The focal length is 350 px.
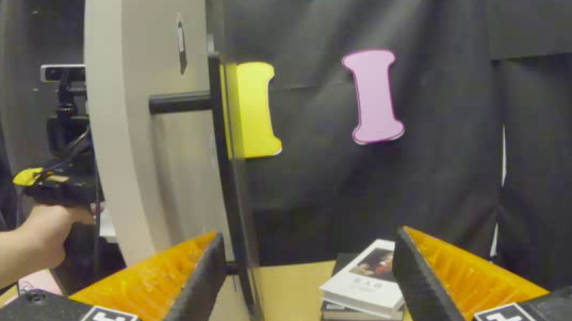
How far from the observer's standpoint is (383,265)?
0.675 meters

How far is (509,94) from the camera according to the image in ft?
2.856

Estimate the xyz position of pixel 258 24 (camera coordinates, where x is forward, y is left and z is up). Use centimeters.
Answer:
(89.8, 7.7, 42.3)

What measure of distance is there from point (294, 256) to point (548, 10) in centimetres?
105.5

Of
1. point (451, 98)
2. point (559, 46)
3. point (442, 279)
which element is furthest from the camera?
point (451, 98)

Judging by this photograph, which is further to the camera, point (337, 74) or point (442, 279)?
point (337, 74)

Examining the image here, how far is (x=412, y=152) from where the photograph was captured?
0.966 metres

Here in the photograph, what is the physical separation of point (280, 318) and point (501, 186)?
0.825 m

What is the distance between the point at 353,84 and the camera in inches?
36.60

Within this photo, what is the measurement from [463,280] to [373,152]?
2.902 feet

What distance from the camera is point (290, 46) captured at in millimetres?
914

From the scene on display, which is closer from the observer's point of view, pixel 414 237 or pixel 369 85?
pixel 414 237

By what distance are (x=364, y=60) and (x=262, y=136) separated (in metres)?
0.371

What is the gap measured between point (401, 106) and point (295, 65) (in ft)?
1.067

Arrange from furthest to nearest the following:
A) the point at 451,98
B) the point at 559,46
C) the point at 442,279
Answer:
the point at 451,98, the point at 559,46, the point at 442,279

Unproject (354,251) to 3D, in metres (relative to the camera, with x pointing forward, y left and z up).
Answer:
(1.015, -0.204, -0.313)

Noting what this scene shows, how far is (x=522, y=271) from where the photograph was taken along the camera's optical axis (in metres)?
0.911

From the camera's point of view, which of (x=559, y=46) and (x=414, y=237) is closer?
(x=414, y=237)

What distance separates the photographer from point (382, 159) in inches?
38.11

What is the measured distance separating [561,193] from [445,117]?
43.9 cm

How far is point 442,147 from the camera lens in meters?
0.964

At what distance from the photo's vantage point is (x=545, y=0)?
62.9 cm

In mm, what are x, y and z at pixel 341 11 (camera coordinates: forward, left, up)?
(889, -156, 471)
